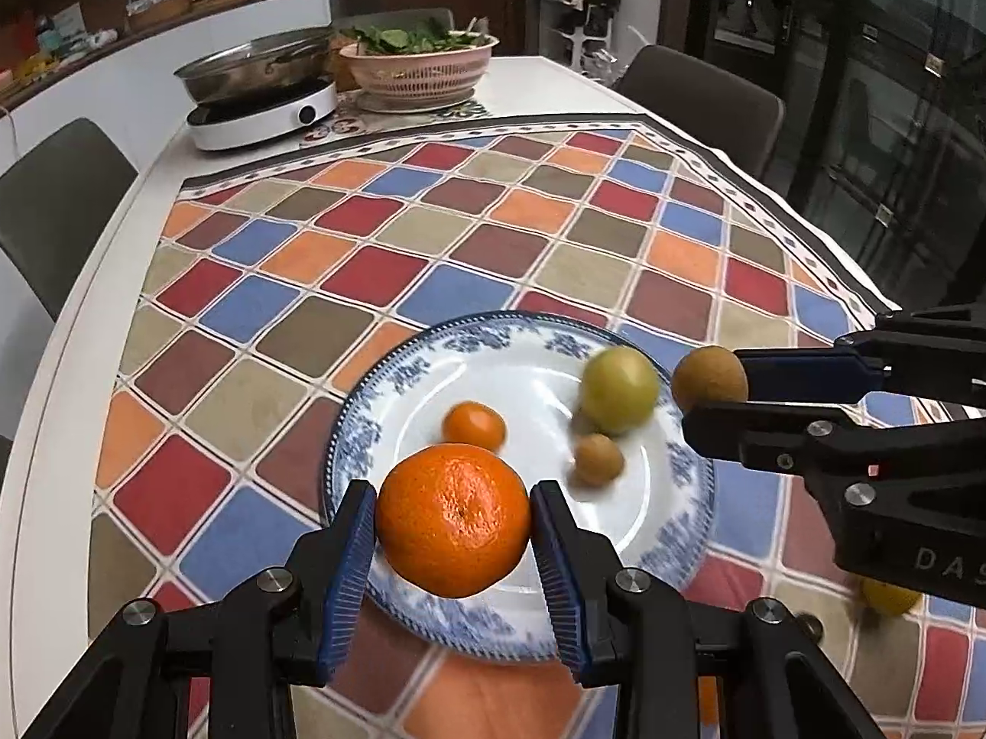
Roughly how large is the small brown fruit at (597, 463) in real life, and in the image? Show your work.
True span ≈ 2.9 cm
Edge pixels: (594, 489), (602, 434)
Apparent span = √((602 - 594)² + (489 - 434)²) = 56 px
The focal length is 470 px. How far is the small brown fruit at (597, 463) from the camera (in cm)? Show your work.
Depth = focal length · true span / apparent span = 470 · 2.9 / 56 = 24.3 cm
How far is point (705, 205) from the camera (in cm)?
45.1
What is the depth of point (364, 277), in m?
0.371
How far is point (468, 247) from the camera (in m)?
0.392
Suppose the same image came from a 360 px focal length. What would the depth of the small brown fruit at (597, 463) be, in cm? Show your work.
Depth = focal length · true span / apparent span = 360 · 2.9 / 56 = 18.6 cm
